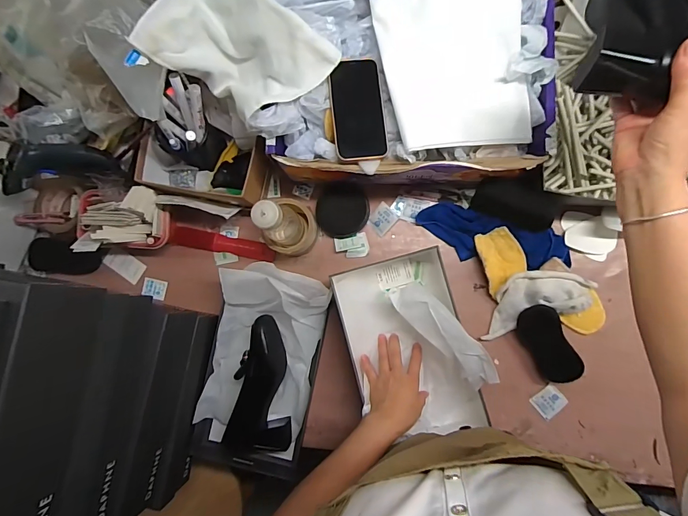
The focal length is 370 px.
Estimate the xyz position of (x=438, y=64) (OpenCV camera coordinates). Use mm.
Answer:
(132, -269, 521)

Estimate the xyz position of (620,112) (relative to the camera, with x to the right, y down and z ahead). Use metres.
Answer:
(0.300, -0.158, 0.405)

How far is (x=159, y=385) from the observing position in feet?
1.678

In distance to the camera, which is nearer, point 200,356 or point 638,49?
point 638,49

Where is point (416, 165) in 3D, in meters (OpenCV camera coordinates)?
(0.104, -0.131, 0.533)

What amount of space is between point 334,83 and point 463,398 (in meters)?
0.530

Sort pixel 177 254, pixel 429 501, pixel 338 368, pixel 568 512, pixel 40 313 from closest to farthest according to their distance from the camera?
pixel 568 512 → pixel 429 501 → pixel 40 313 → pixel 338 368 → pixel 177 254

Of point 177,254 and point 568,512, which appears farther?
point 177,254

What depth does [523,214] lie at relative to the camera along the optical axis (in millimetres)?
603

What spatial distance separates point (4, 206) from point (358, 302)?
623mm

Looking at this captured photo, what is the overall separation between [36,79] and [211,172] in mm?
295

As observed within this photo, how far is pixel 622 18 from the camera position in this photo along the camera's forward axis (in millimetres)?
385

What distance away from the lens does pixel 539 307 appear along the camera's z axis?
60.4cm

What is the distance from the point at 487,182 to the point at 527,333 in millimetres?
257

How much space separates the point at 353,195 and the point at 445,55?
25.1 centimetres

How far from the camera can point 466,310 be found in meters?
0.645

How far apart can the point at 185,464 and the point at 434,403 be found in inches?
16.83

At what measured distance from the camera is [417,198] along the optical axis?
667mm

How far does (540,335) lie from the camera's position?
23.81 inches

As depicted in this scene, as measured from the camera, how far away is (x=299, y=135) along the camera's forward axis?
0.561 metres

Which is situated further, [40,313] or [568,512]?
[40,313]

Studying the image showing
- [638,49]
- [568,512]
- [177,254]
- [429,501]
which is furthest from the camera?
[177,254]

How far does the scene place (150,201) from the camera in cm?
62.4
